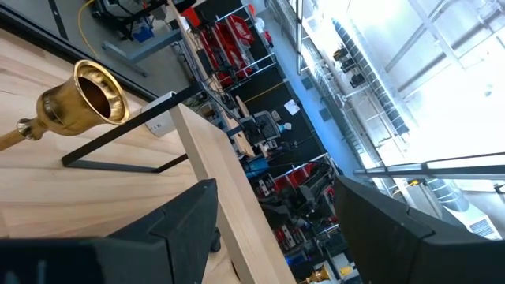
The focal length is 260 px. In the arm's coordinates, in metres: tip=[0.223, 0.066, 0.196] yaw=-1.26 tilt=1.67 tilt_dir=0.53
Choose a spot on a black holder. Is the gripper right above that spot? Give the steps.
Black holder: at (71, 160)
Going straight down, the gripper lands: below the image
Gap right in the image ≈ -0.077 m
Gap up in the image ≈ 0.171 m
Image right, in the arm's axes = (cos(yaw), sin(yaw)) = (cos(-1.26), sin(-1.26)) = (0.306, -0.952)
Image up, in the arm's axes = (-sin(yaw), cos(yaw)) = (0.952, 0.306)
Move = gap right × image right + gap up × image up = -0.077 × (0.306, -0.952) + 0.171 × (0.952, 0.306) = (0.139, 0.126) m
Target = tip + move = (0.223, 0.066) + (0.139, 0.126) = (0.362, 0.192) m
Distance to move = √(0.139² + 0.126²) = 0.188 m
Lined up (within 0.02 m)? 0.188 ≥ 0.02, so no
